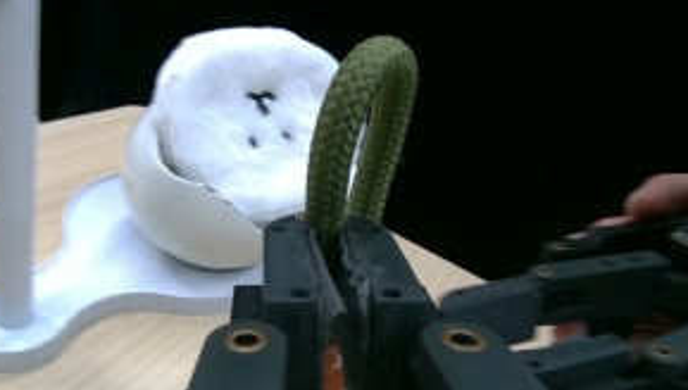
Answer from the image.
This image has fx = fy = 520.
The scene depth at the surface at column 41, row 155 is 0.431 m.
Looking through the camera, the surface at column 36, row 24 is about 0.194 m away.
The image puts the surface at column 55, row 353 at a depth of 0.263 m.
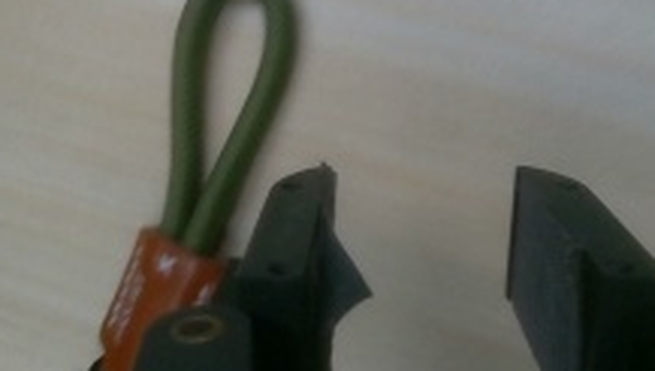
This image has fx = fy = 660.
The scene depth at the surface at column 412, row 76 is 0.153 m.
Looking through the camera, the surface at column 493, row 43 is about 0.148 m away.
The image puts the surface at column 475, row 351 at a depth of 0.152 m.
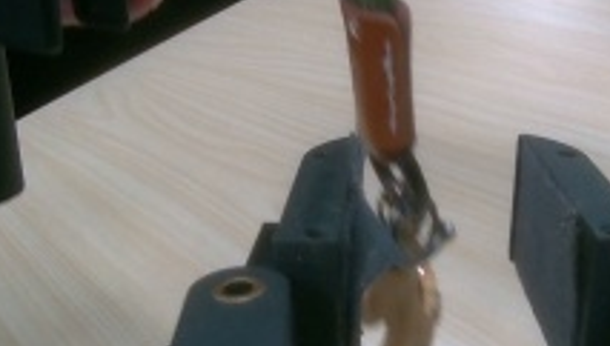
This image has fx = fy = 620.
The scene depth at the surface at column 505, row 310 is 0.248 m.
Looking through the camera, the surface at column 4, row 270 is about 0.366 m away.
The image puts the surface at column 150, row 275 at a depth of 0.327 m.
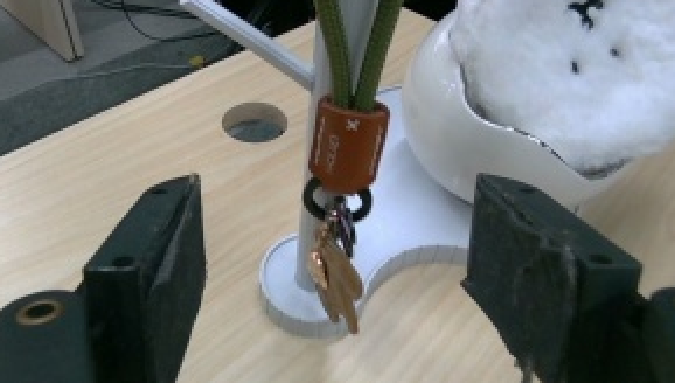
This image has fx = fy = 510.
The scene depth at the surface at column 500, row 216 is 0.094 m.
Looking through the camera, the surface at column 223, row 96 is about 0.399 m away.
The image puts the surface at column 566, row 5 at a depth of 0.261 m.
